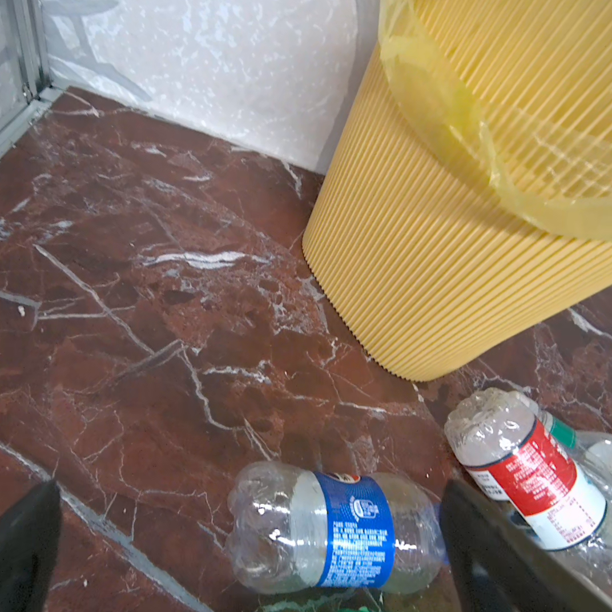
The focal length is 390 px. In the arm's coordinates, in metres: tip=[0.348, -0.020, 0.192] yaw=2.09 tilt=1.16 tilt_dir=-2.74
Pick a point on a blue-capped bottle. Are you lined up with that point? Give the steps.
Blue-capped bottle: pixel (325, 528)
Spot straight below the gripper: (168, 575)
Error right in the picture ≈ 0.077 m
Error up in the picture ≈ 0.016 m
Picture right, in the arm's axes = (cos(yaw), sin(yaw)) = (cos(2.09), sin(2.09)) = (-0.496, 0.868)
Picture up, in the arm's axes = (-sin(yaw), cos(yaw)) = (-0.868, -0.496)
Move = error right · picture right + error up · picture up = 0.077 · (-0.496, 0.868) + 0.016 · (-0.868, -0.496) = (-0.052, 0.059) m
Target = tip + move = (0.348, -0.020) + (-0.052, 0.059) = (0.296, 0.039) m
Distance to move = √((-0.052)² + 0.059²) = 0.079 m
Lined up (within 0.02 m)? 0.079 ≥ 0.02, so no
